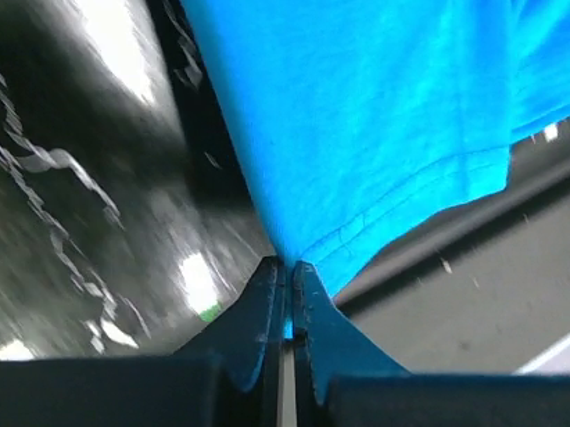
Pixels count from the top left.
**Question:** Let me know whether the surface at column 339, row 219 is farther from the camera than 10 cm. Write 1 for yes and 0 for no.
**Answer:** 1

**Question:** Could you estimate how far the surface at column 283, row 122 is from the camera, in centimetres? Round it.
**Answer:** 16 cm

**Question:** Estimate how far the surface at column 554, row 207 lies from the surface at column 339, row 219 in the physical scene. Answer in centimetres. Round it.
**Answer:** 14 cm

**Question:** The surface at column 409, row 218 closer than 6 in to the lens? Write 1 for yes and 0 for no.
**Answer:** 0

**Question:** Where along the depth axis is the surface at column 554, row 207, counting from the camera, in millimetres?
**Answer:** 262 mm

